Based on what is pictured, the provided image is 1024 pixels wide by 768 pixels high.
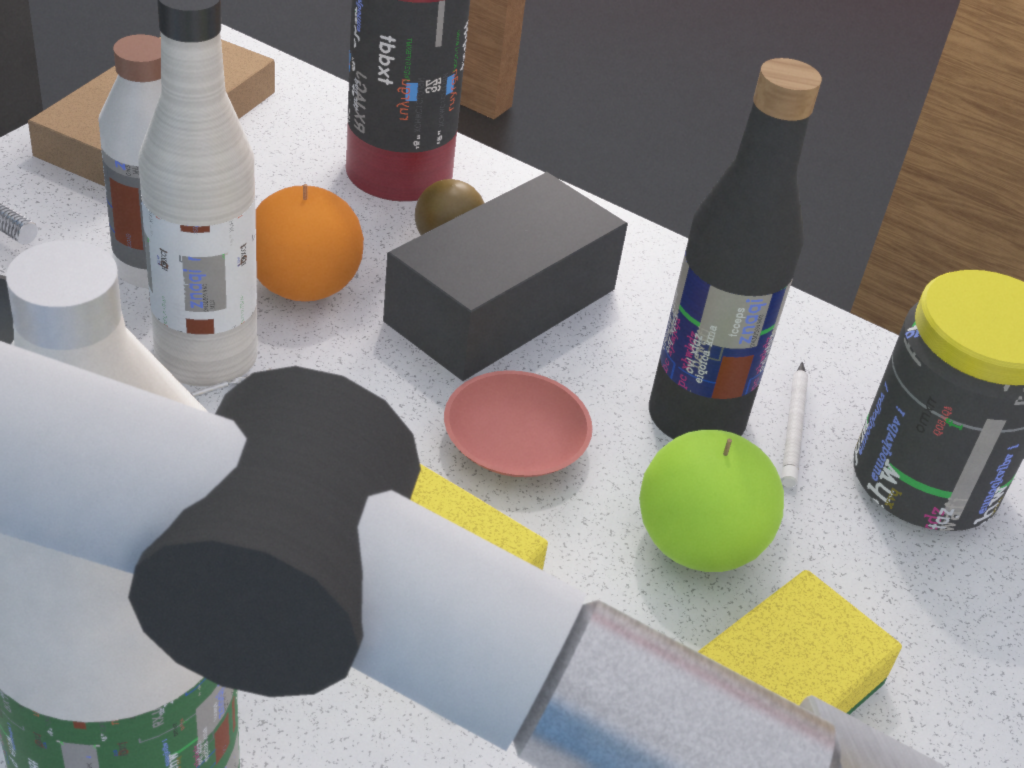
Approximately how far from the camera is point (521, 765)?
2.145 ft

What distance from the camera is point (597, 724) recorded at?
30.4 cm

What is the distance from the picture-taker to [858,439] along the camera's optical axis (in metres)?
0.822

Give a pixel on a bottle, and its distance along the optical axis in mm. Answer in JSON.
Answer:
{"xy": [738, 266], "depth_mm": 734}

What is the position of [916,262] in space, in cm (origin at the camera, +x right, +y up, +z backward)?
(61.1, 18.4, -212.9)

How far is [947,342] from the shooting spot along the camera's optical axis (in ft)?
2.360

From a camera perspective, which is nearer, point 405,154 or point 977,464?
point 977,464

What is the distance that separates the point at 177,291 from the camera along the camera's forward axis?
2.522 ft

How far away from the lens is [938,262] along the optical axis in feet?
6.916

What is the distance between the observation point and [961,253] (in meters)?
2.079

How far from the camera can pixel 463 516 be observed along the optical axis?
710mm

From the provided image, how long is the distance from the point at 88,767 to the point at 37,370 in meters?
0.232

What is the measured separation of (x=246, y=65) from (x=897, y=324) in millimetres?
1434

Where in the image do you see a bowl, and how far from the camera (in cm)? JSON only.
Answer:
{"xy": [518, 423], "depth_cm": 81.6}

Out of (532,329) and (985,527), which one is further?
(532,329)

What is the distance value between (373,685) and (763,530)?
0.211 metres

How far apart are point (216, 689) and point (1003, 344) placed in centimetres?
43.7

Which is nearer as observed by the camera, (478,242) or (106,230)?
(478,242)

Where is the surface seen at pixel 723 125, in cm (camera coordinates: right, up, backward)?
(40.8, 49.9, -271.9)
